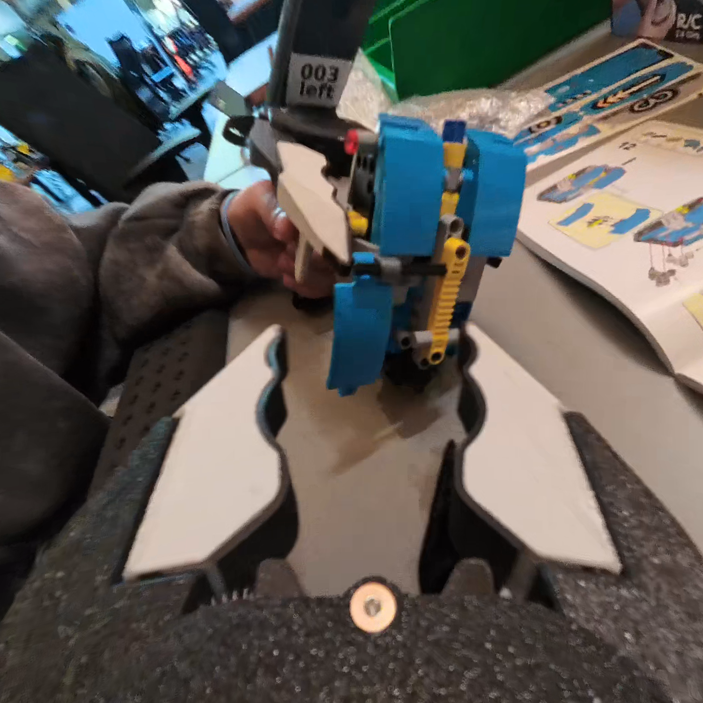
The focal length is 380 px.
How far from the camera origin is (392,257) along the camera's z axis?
0.495 ft

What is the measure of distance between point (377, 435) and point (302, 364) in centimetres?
9.3

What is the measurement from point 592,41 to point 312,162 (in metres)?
0.39

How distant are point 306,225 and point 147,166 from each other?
997 mm

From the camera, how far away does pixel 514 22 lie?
1.245 feet

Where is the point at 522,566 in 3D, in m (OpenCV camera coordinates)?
(0.028, 0.036, 0.060)

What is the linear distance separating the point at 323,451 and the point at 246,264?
0.578 ft

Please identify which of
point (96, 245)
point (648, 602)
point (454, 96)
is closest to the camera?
point (648, 602)

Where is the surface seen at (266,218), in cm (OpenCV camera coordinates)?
(-5.5, -8.7, 26.1)

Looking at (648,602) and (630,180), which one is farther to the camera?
(630,180)

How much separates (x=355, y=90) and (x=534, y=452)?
1.613ft

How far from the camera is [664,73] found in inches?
11.67

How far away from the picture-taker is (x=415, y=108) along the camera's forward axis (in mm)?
357

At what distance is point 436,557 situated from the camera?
0.533ft

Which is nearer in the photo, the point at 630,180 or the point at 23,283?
the point at 630,180

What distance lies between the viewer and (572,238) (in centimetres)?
22.4

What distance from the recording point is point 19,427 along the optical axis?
0.26m

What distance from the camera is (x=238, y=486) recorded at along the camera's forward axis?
0.07 meters

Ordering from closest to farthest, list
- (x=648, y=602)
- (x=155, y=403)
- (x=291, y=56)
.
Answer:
(x=648, y=602) < (x=291, y=56) < (x=155, y=403)

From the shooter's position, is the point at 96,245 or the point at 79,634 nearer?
the point at 79,634

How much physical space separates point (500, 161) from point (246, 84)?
1235mm

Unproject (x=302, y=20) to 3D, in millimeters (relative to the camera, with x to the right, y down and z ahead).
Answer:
(-26, -178, 215)

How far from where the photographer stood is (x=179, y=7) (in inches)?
188.33
